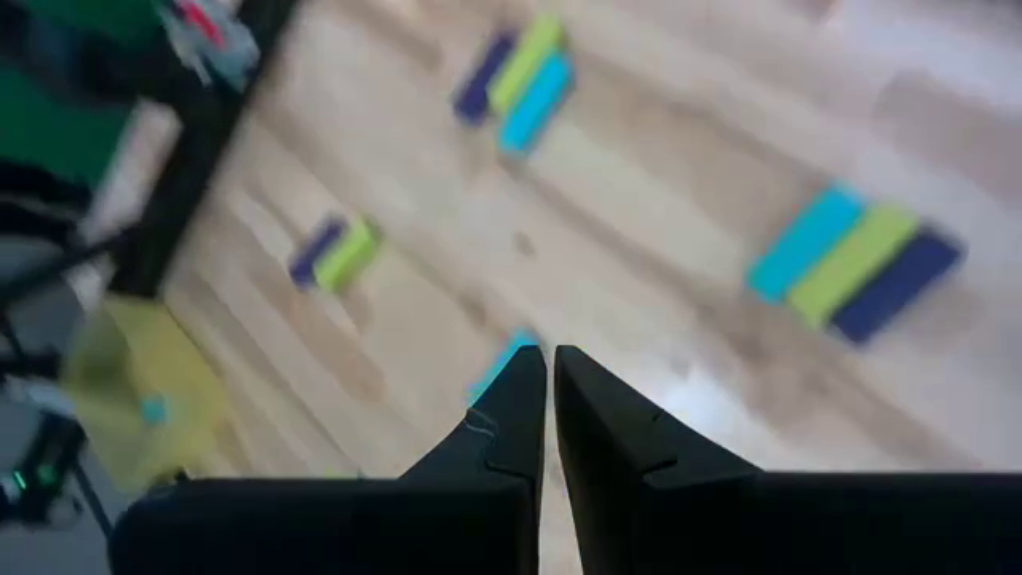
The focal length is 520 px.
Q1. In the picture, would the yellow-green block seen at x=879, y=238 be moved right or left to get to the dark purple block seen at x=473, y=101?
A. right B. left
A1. B.

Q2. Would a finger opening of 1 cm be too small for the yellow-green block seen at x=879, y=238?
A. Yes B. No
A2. A.

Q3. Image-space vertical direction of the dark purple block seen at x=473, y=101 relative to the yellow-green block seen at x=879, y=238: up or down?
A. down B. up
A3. B.

